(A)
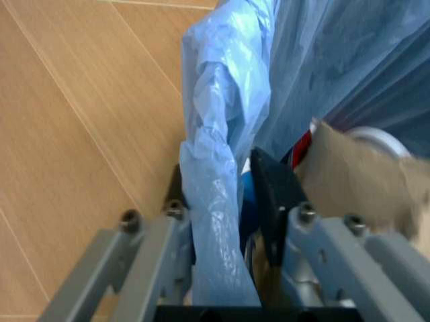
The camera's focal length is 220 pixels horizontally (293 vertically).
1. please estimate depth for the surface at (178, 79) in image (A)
380 mm
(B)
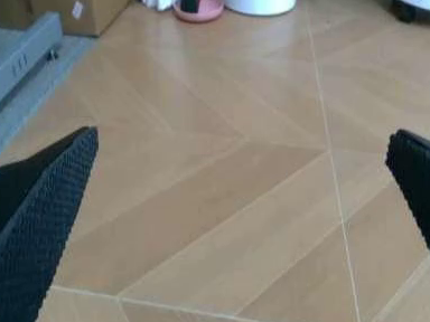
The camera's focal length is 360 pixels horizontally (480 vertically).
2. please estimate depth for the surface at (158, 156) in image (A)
347 mm
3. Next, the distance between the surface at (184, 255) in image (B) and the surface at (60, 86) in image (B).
665 mm
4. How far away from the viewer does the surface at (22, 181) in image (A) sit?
325 mm
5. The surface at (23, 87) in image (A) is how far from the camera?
360 mm
